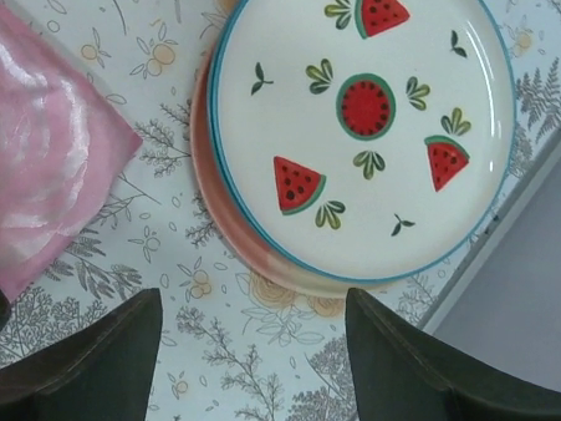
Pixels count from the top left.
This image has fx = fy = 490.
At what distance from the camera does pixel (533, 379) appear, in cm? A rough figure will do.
It's 32 cm away.
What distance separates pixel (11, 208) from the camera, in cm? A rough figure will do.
Estimated at 25 cm.
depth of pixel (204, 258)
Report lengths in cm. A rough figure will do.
That's 31 cm.
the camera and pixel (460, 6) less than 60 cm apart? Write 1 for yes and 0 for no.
1
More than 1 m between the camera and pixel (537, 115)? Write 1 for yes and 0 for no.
0
